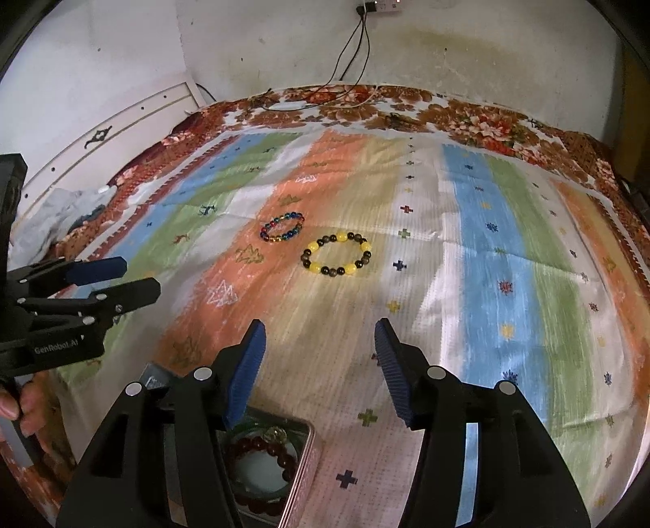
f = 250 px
how much farther point (219, 213) is than point (220, 365): 31.5 cm
how much farther point (155, 191) is than point (346, 200): 12.7 cm
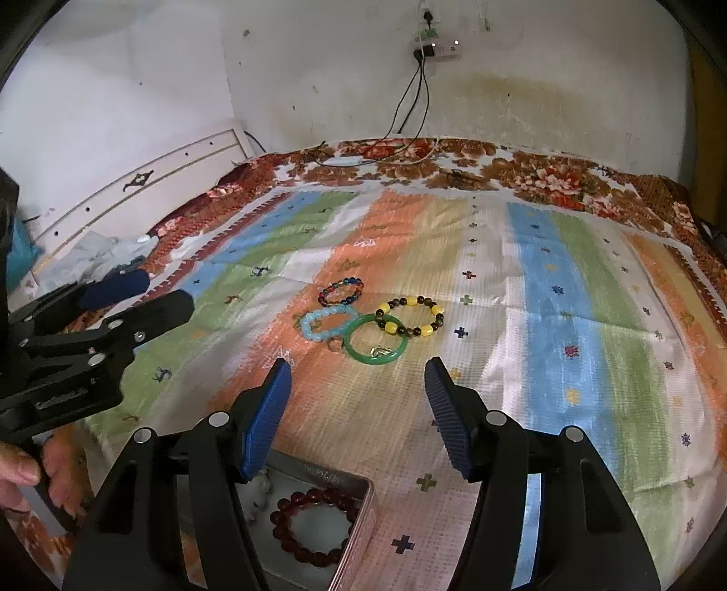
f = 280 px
how much farther point (340, 430) is than point (361, 484): 8.8 cm
how much farther point (288, 186) is than point (373, 237): 34.3 cm
